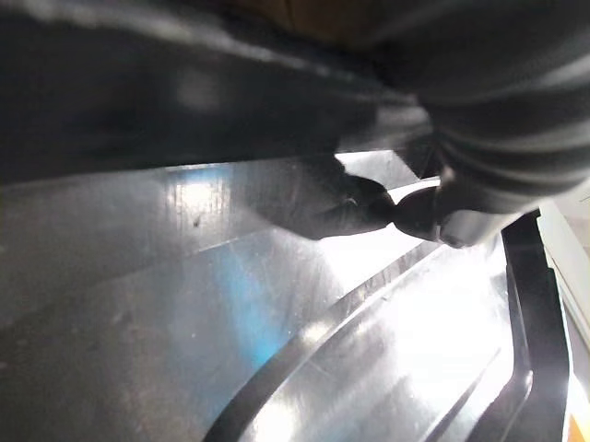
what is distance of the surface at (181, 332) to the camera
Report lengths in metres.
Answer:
around 0.075 m
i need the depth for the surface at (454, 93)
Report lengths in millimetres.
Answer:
around 51 mm
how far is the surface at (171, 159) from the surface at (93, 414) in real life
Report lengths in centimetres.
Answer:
around 6.2 cm
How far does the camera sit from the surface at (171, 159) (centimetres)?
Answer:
around 6.3 cm
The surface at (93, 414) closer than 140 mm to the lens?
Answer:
yes
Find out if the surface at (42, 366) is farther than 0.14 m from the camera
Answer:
no
